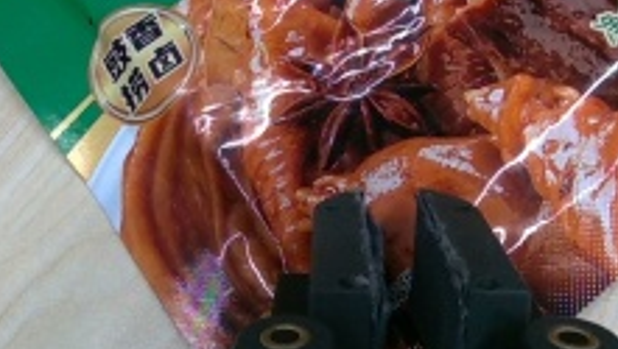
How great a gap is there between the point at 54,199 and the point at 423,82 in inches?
3.14

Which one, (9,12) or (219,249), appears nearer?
(219,249)

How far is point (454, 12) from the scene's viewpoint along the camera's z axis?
0.404 feet

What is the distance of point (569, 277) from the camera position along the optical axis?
0.346 feet

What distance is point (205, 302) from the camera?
0.373ft

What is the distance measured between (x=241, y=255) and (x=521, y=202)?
5.2 cm

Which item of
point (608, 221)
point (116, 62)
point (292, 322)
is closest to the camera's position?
point (292, 322)

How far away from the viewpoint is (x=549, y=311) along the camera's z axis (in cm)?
10.3

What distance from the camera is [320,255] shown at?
79mm

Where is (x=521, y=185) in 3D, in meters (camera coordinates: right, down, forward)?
(0.039, 0.002, 0.109)

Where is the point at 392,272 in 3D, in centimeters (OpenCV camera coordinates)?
(1.3, 1.5, 9.4)

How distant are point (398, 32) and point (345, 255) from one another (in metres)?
0.061

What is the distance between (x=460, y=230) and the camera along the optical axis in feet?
0.265

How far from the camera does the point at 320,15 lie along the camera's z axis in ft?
0.416

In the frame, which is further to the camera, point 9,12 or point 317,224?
point 9,12

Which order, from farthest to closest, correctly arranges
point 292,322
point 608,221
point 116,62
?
point 116,62 > point 608,221 > point 292,322

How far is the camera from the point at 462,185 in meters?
0.102

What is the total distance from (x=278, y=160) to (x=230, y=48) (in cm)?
2.7

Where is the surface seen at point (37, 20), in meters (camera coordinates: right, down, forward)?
(-0.061, -0.035, 0.142)

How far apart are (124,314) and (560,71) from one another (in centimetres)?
9.7

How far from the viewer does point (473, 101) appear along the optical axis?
115 millimetres

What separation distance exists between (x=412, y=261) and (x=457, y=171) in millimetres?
19

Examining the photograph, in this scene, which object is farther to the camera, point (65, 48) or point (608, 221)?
point (65, 48)
